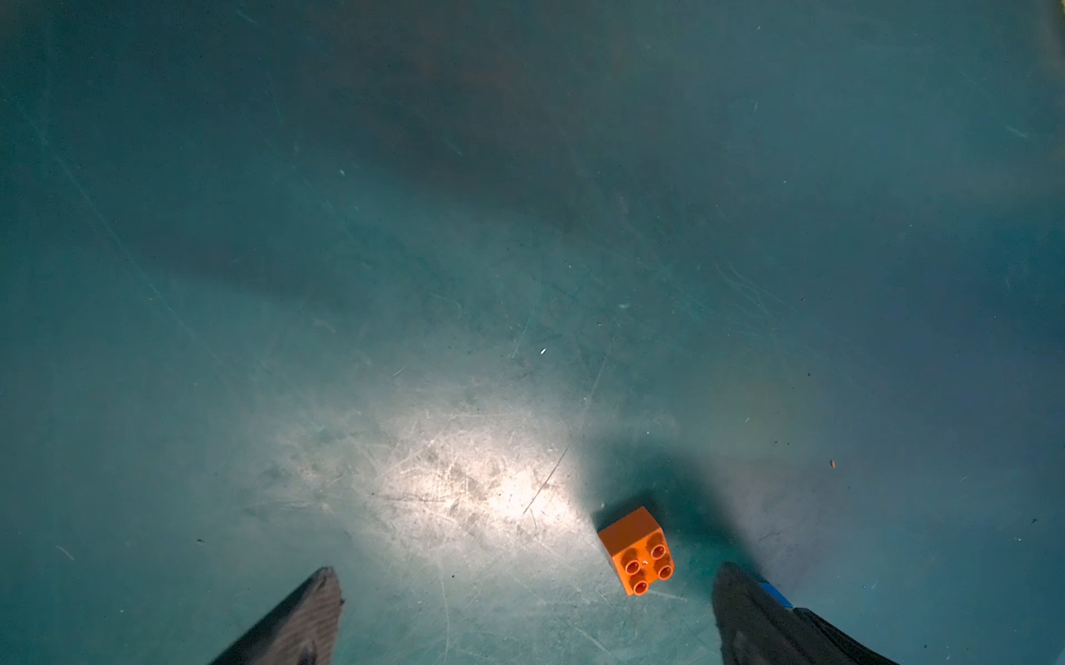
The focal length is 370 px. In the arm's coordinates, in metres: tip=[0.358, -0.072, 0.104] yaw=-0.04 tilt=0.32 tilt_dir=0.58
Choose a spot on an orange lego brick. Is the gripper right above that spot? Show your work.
Orange lego brick: pixel (634, 541)
Where the gripper would land: (478, 407)
Error right in the picture ≈ 0.079 m
Error up in the picture ≈ -0.076 m
Picture right, in the arm's axes = (cos(yaw), sin(yaw)) = (cos(-0.04), sin(-0.04)) = (0.999, -0.040)
Picture up, in the arm's axes = (-sin(yaw), cos(yaw)) = (0.040, 0.999)
Move = error right × picture right + error up × picture up = 0.079 × (0.999, -0.040) + (-0.076) × (0.040, 0.999) = (0.076, -0.079) m
New position = tip + move = (0.358, -0.072) + (0.076, -0.079) = (0.434, -0.151) m
Distance to move = √(0.076² + (-0.079)²) = 0.110 m
Lined up (within 0.02 m)? 0.110 ≥ 0.02, so no
